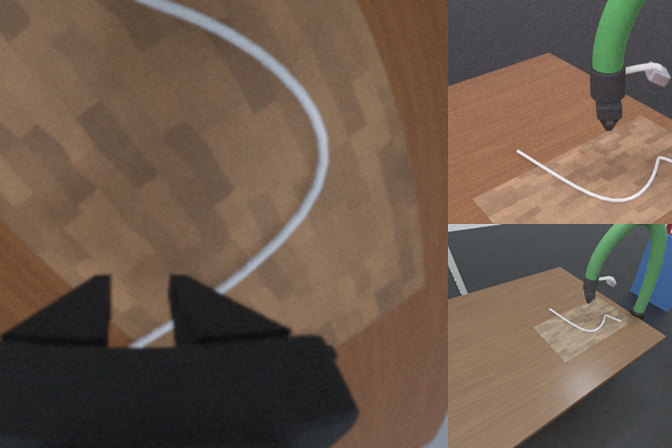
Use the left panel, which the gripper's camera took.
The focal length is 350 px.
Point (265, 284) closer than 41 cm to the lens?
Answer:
yes
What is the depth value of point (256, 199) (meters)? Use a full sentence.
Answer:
The distance from the camera to point (256, 199) is 0.242 m.
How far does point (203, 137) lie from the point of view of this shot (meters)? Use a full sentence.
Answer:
The camera sees point (203, 137) at a depth of 0.208 m.
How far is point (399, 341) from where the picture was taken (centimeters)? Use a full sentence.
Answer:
The z-distance from the camera to point (399, 341) is 43.0 cm.
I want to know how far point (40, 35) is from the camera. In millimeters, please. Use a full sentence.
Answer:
The camera sees point (40, 35) at a depth of 149 mm.
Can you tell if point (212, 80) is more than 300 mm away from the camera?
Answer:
no
